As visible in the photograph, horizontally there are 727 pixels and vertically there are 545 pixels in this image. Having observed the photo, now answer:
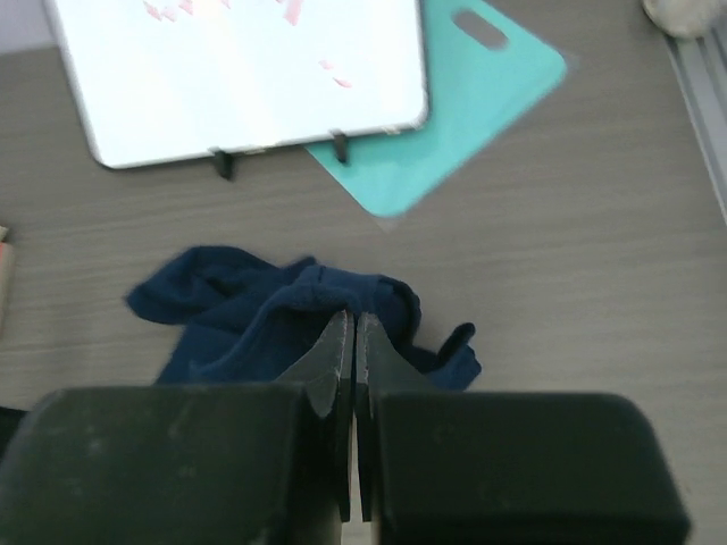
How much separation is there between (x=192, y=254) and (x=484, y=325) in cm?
31.6

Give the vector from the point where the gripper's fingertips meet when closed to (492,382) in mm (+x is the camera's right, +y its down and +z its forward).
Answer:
(124, 87, 274)

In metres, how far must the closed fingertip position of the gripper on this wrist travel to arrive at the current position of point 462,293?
0.322

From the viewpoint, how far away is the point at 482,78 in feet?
1.744

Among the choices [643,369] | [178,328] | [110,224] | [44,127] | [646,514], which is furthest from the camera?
[44,127]

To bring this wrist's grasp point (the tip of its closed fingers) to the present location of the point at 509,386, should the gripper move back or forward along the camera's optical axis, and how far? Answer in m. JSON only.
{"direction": "forward", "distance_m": 0.270}

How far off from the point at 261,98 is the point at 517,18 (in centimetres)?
33.7

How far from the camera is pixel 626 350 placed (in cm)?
41.3

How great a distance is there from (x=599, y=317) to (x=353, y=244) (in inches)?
10.15

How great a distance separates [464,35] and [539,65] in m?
0.102

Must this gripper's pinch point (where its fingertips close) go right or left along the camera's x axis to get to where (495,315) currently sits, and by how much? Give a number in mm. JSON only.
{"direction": "right", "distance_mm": 133}

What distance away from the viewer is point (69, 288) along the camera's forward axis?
1.749ft

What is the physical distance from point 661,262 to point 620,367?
0.114 metres

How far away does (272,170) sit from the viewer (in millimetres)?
539

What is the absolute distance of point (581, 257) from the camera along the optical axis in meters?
0.448

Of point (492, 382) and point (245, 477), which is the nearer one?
point (245, 477)

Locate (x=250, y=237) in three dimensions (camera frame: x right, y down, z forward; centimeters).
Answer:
(-13.3, -4.0, 51.5)

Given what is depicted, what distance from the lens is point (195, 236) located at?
0.527 metres

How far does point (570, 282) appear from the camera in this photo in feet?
1.448

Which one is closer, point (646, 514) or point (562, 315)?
point (646, 514)

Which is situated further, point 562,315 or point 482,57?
point 482,57

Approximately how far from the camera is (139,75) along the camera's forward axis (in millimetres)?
509

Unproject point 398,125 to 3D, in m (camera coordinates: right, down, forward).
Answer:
(0.036, -0.162, 0.491)

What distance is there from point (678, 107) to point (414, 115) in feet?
0.954

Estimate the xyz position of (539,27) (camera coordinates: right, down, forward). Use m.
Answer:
(0.215, -0.303, 0.545)

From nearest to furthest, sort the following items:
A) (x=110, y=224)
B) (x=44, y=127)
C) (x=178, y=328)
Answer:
(x=178, y=328) < (x=110, y=224) < (x=44, y=127)

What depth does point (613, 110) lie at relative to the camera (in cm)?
49.4
